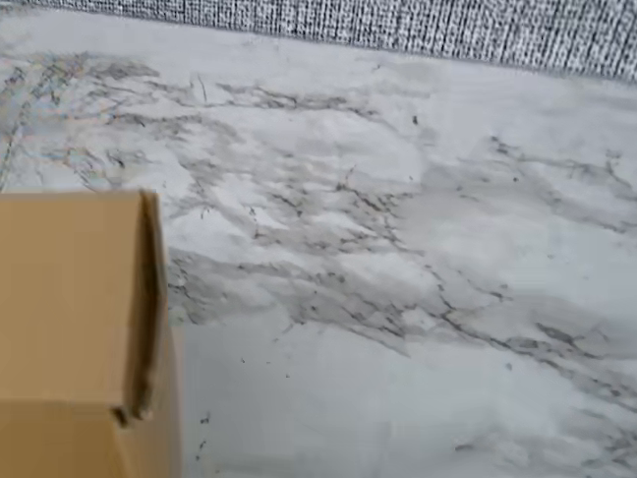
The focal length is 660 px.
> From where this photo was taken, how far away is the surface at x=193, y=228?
It's roughly 13.5 inches from the lens.
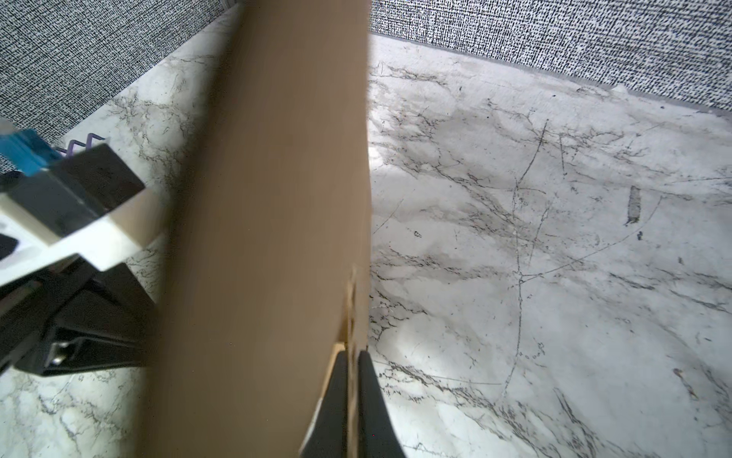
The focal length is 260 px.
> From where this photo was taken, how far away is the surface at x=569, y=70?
It's roughly 14.0 inches from the lens.
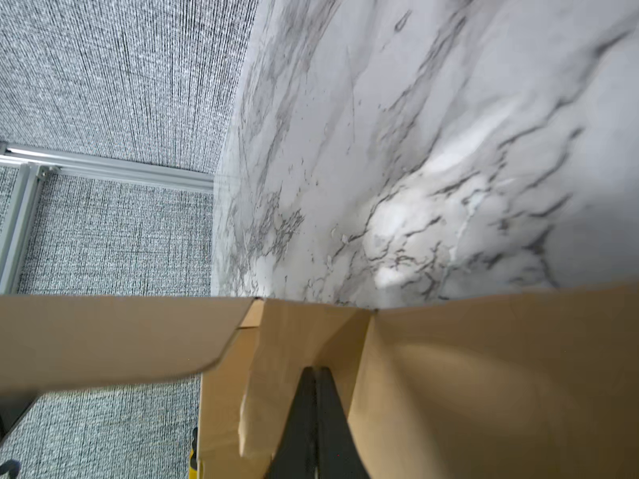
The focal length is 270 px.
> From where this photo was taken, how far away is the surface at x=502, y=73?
It's roughly 2.8 inches from the lens.
